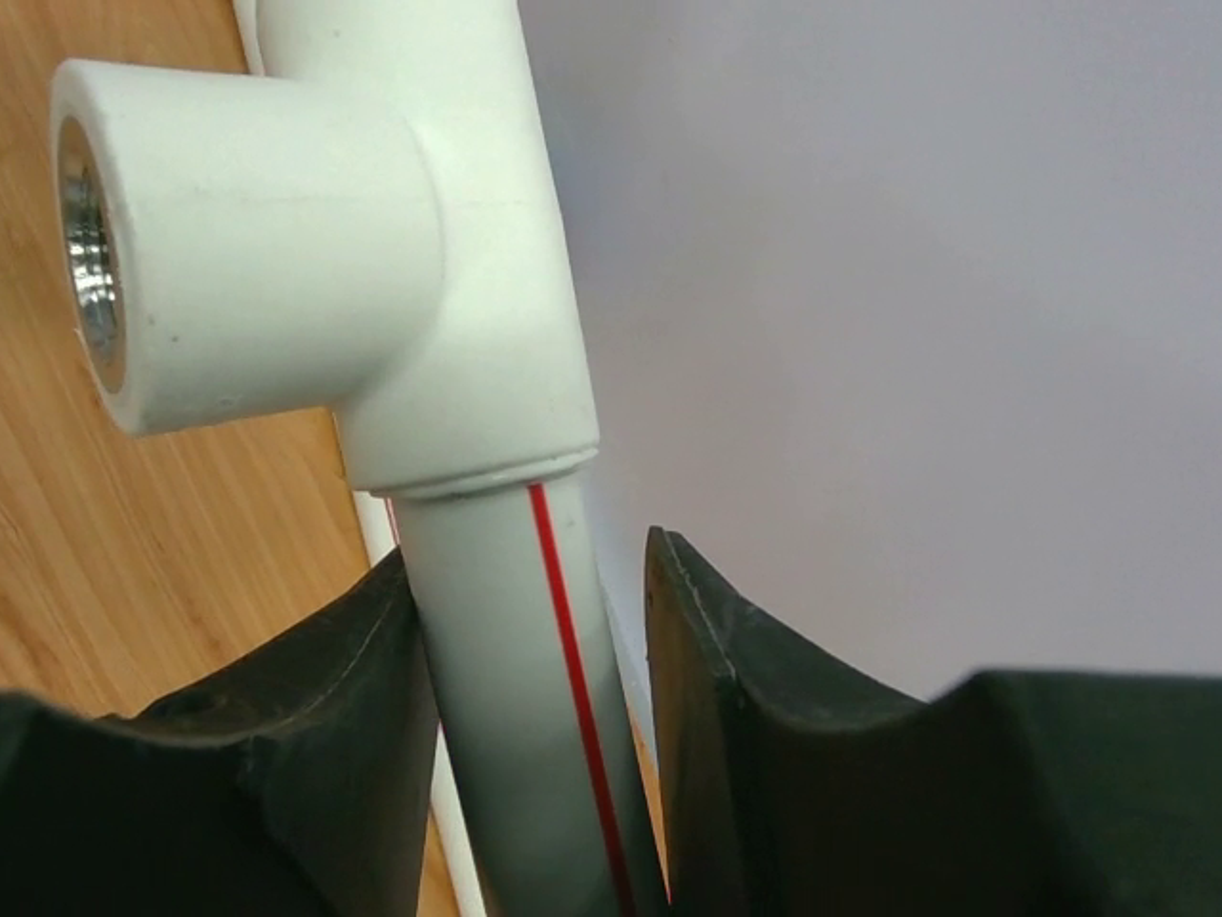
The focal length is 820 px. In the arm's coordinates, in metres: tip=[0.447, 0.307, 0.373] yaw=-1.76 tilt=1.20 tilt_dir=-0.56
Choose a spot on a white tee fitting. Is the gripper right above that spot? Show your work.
White tee fitting: pixel (314, 237)
Where the gripper would land: (53, 584)
Error right in the image ≈ -0.062 m, ignoring height (the point only appears right of the landing spot because of the viewpoint)
Error up in the image ≈ 0.027 m
Image right, in the arm's axes = (cos(yaw), sin(yaw)) = (cos(-1.76), sin(-1.76)) = (-0.188, -0.982)
Image up, in the arm's axes = (-sin(yaw), cos(yaw)) = (0.982, -0.188)
Move = error right × image right + error up × image up = -0.062 × (-0.188, -0.982) + 0.027 × (0.982, -0.188) = (0.038, 0.056) m
Goal = tip + move = (0.447, 0.307) + (0.038, 0.056) = (0.485, 0.363) m
Distance to move = √(0.038² + 0.056²) = 0.068 m
Lined up (within 0.02 m)? 0.068 ≥ 0.02, so no
